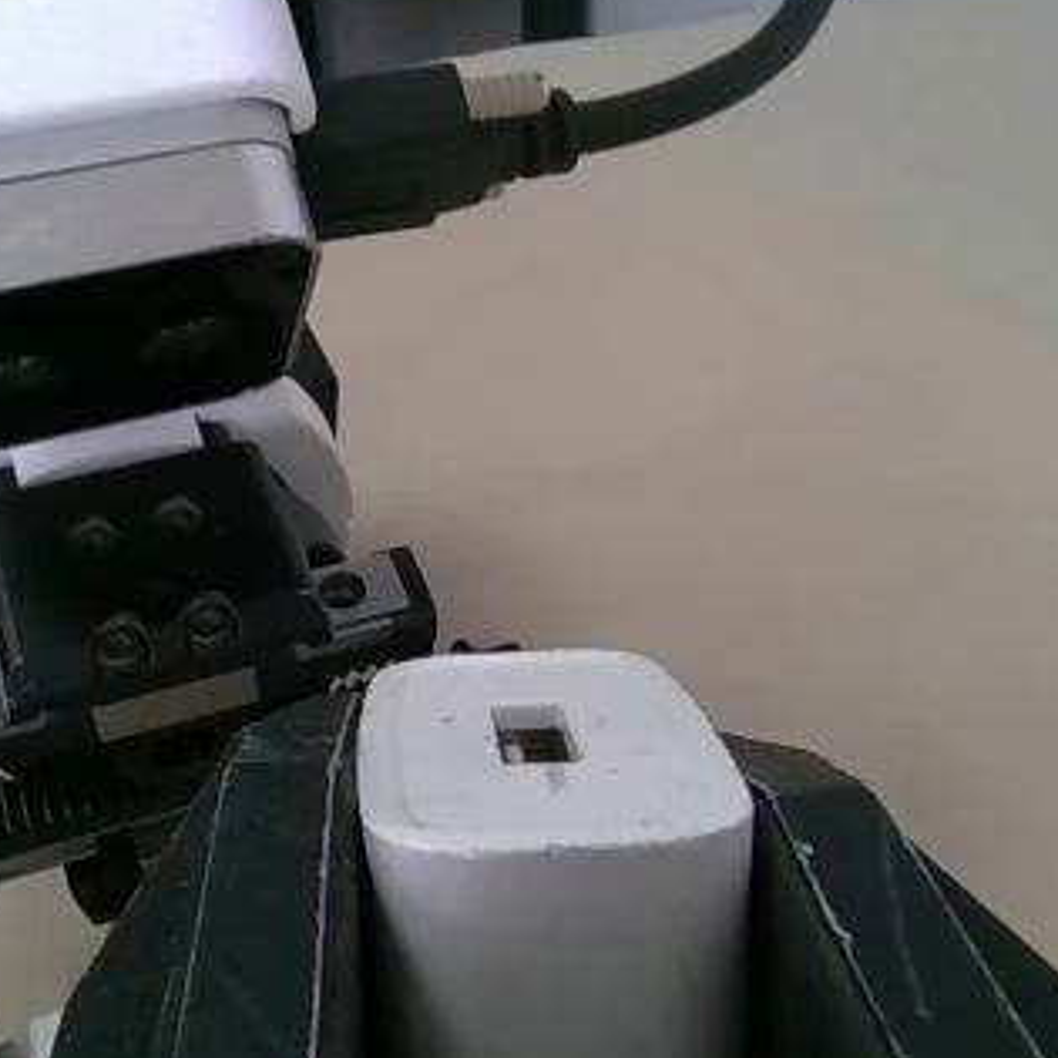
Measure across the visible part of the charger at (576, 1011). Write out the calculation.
Actual size: about 1.8 cm
Endpoints: (404, 1014), (737, 1009)
Size in the image = sqrt((737 - 404)^2 + (1014 - 1009)^2) = 333 px
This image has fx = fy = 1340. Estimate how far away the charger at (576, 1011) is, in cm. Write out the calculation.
Depth = focal length * actual size / size in the image = 1340 * 1.8 / 333 = 7.2 cm
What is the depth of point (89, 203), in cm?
10.8
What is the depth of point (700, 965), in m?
0.071
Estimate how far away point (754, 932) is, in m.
0.074
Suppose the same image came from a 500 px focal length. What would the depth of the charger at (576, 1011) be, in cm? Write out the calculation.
Depth = focal length * actual size / size in the image = 500 * 1.8 / 333 = 2.7 cm
